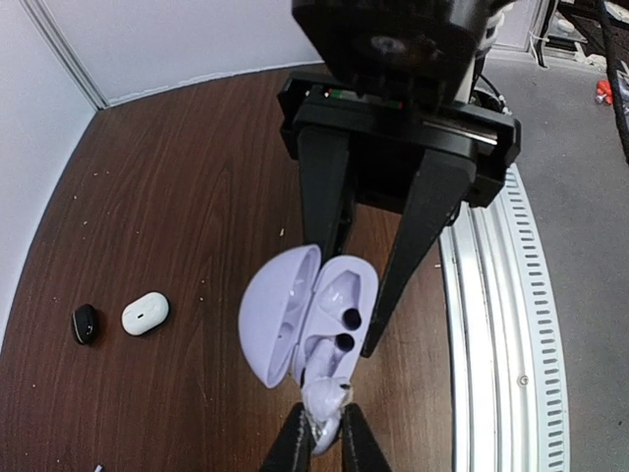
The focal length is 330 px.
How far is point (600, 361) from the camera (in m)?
0.263
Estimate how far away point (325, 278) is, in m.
0.108
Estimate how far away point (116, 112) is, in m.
0.607
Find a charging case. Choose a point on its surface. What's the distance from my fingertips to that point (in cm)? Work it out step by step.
Where the fingertips would meet: at (326, 417), depth ≈ 9.3 cm
Charging case: at (296, 305), depth ≈ 10.3 cm
Forward = object depth - fingertip depth = 10.3 - 9.3 = 1.0 cm
Right of the fingertips ≈ -1.0 cm
Down from the fingertips ≈ -3.4 cm
Total distance = √(forward² + right² + down²) = √(1.0² + (-1.0)² + (-3.4)²) = 3.7 cm
